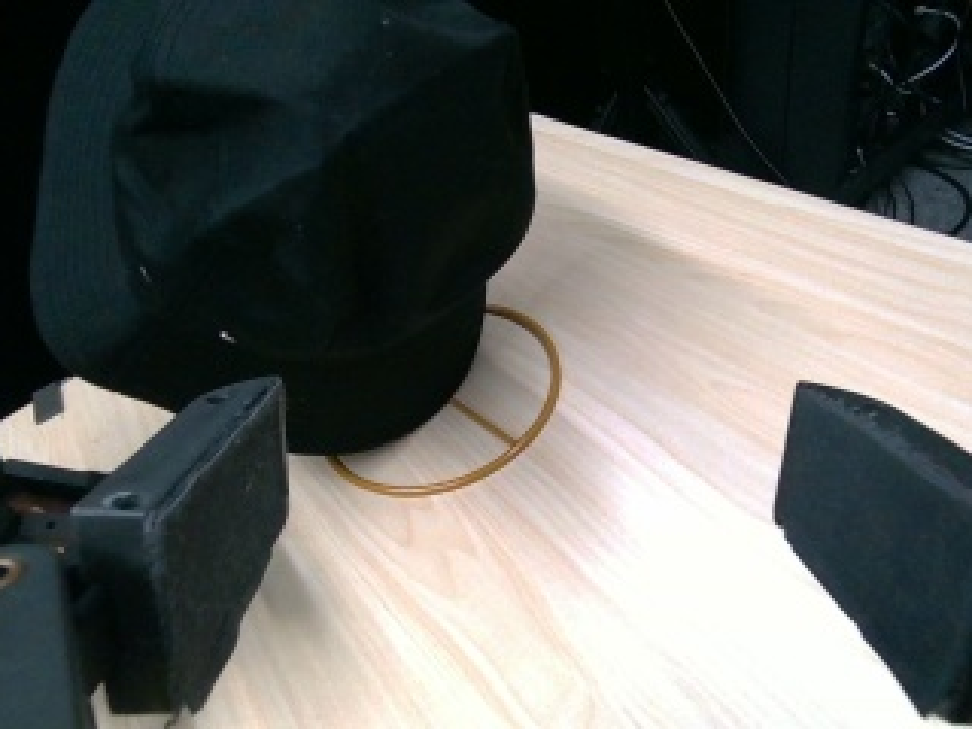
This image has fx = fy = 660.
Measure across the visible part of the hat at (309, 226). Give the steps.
True span ≈ 23.4 cm
Edge pixels: (37, 226), (527, 226)
Span in pixels = 527 − 37 = 490 px
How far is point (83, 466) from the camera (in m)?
0.46
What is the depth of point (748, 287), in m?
0.41
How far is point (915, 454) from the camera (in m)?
0.07
